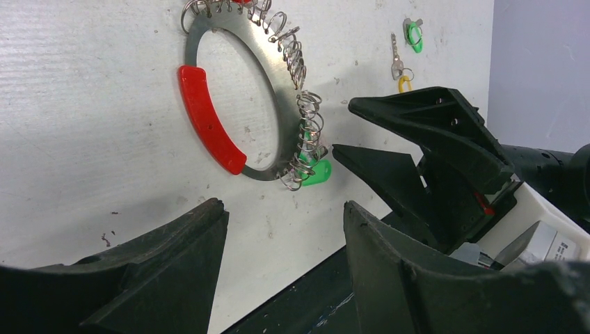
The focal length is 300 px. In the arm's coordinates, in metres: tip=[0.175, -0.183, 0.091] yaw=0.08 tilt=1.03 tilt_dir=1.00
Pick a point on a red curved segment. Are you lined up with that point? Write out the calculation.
Red curved segment: at (218, 142)
Where the gripper would land, going straight down: (201, 182)
Gap right in the image ≈ 0.010 m
Gap up in the image ≈ 0.027 m
Image right, in the arm's axes = (cos(yaw), sin(yaw)) = (cos(0.08), sin(0.08)) = (0.997, 0.080)
Image up, in the arm's axes = (-sin(yaw), cos(yaw)) = (-0.080, 0.997)
Move = gap right × image right + gap up × image up = 0.010 × (0.997, 0.080) + 0.027 × (-0.080, 0.997) = (0.008, 0.028) m
Goal = tip + move = (0.175, -0.183) + (0.008, 0.028) = (0.183, -0.155) m
Distance to move = √(0.008² + 0.028²) = 0.029 m
Lined up (within 0.02 m)? 0.029 ≥ 0.02, so no
